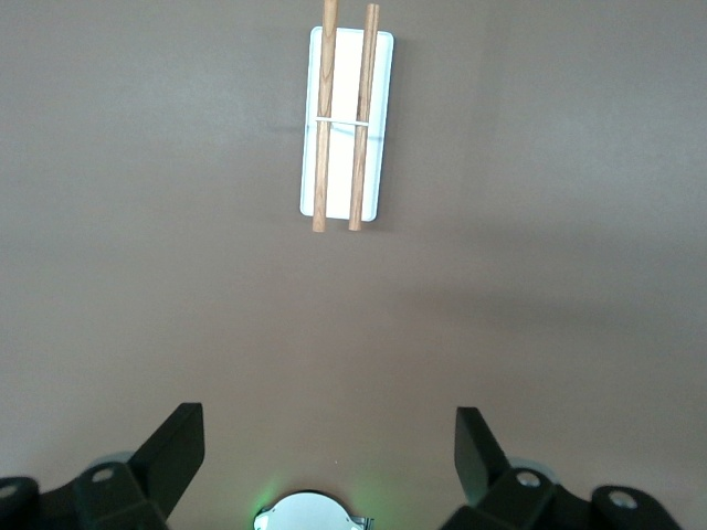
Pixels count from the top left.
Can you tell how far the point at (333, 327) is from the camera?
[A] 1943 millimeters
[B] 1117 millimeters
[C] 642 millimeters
C

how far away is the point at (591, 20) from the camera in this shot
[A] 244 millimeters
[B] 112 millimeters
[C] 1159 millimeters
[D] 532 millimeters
D

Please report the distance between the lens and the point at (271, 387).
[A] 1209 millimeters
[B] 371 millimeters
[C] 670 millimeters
C

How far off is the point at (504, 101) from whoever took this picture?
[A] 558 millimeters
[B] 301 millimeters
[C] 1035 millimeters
A

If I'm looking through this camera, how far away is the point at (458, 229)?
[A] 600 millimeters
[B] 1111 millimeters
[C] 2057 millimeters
A

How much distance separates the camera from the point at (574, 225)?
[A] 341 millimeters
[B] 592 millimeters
B

